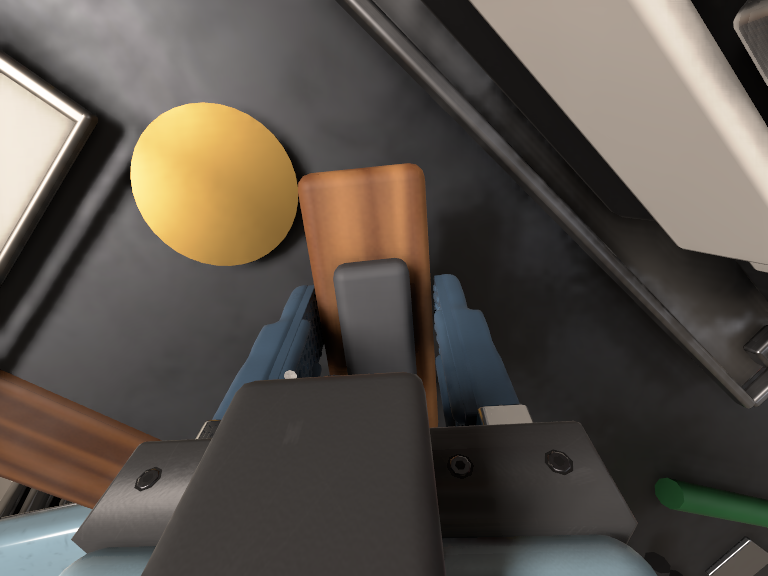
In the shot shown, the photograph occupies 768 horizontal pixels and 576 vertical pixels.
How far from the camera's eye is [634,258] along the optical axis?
0.226m

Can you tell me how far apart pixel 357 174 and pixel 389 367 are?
7.8 centimetres

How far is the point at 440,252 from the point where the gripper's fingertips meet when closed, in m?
0.085

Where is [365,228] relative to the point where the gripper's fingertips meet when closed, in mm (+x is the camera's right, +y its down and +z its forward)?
(-4, -31, -26)

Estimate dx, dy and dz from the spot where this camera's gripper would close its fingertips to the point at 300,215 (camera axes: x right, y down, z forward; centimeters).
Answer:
(-4.7, -5.2, 4.7)

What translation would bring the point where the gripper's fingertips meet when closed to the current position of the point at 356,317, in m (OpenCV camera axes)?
(-0.008, 0.003, -0.025)

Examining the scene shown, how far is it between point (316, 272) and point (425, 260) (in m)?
0.045

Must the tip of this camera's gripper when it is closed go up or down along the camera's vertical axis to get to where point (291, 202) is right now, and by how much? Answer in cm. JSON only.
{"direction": "up", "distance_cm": 5.7}

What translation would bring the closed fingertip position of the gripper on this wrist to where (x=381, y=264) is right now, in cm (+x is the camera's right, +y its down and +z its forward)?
(0.2, -1.7, -2.8)

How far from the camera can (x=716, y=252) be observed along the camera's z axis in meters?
0.138

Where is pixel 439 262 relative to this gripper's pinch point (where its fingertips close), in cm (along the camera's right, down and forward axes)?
(4.0, -2.5, 6.9)

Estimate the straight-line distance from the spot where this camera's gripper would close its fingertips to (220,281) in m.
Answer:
0.111

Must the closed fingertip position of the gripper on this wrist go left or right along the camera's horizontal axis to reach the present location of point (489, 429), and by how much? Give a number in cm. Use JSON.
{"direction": "right", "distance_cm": 2.5}

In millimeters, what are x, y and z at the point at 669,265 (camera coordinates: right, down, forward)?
(196, -15, 232)

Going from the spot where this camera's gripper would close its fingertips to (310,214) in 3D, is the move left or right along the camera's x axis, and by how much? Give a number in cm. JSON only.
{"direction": "left", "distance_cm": 2.5}

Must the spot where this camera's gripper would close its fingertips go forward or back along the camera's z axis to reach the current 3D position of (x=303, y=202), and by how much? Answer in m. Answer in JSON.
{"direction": "back", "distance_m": 0.029}

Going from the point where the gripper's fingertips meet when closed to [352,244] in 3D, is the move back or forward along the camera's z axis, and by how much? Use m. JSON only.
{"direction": "back", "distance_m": 0.024}

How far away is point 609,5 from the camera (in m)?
0.082

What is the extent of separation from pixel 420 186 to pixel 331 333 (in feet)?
0.233

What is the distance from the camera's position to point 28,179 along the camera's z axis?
16.7cm
